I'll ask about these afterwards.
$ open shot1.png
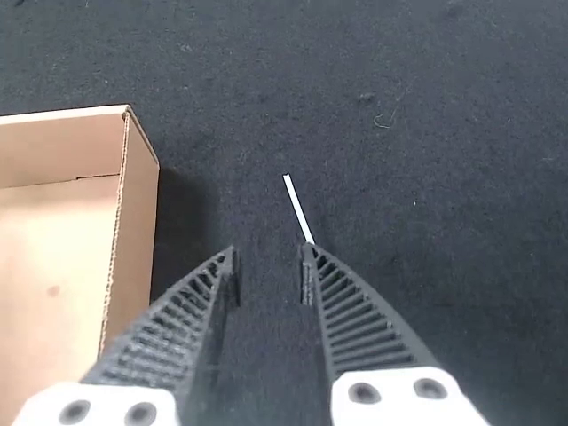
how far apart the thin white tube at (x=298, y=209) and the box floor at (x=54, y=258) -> 13.8cm
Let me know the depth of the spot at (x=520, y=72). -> 27.1cm
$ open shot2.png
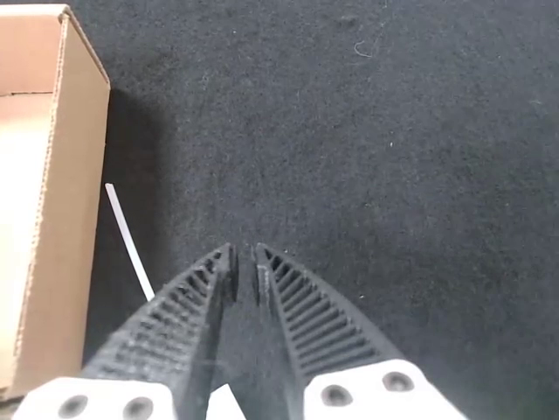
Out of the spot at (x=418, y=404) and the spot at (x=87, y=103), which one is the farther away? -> the spot at (x=87, y=103)
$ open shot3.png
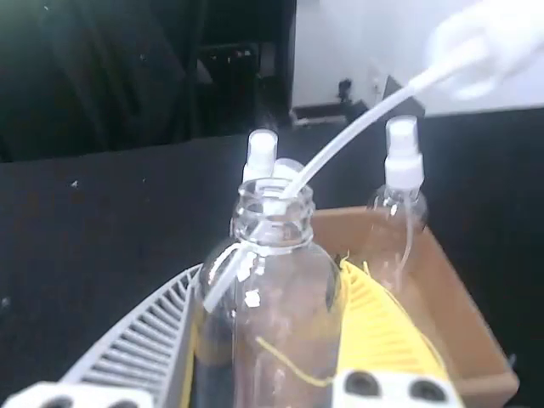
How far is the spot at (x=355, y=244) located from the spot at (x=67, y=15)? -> 50.1cm
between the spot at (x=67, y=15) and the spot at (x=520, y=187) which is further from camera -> the spot at (x=67, y=15)
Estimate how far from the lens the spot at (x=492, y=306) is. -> 32.1cm
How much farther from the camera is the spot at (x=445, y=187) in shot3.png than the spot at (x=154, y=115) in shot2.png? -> 23.3cm
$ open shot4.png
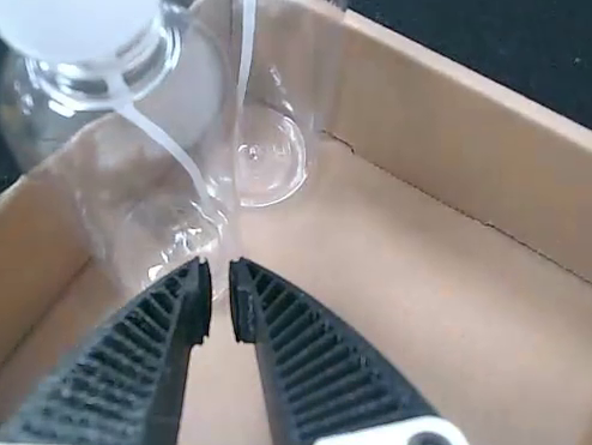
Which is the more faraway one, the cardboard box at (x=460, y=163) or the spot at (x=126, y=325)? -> the cardboard box at (x=460, y=163)
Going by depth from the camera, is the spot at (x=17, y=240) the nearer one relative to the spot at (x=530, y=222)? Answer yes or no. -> yes
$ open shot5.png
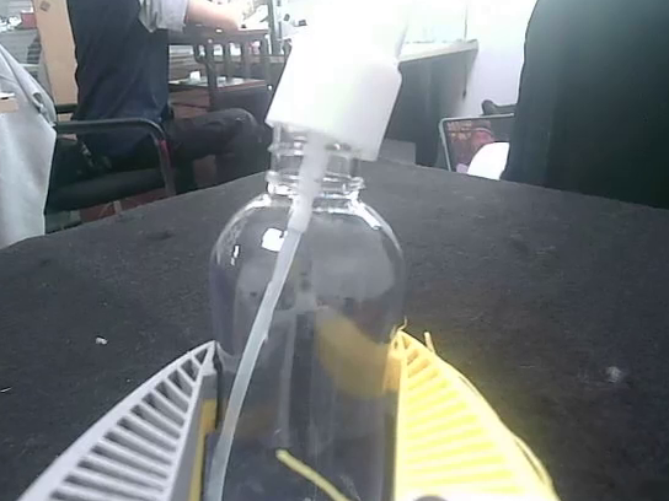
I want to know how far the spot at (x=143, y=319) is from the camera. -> 27.3cm
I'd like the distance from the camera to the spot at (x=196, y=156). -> 189.6cm
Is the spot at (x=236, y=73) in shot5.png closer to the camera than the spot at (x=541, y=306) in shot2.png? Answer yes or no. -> no
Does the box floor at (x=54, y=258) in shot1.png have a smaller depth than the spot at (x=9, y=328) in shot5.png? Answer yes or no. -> yes
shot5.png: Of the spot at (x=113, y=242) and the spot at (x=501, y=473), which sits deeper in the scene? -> the spot at (x=113, y=242)
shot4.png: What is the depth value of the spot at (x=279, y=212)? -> 18.6cm
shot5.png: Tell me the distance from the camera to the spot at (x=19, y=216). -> 146.1cm
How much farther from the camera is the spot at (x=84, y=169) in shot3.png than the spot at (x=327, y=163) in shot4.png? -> 28.7cm
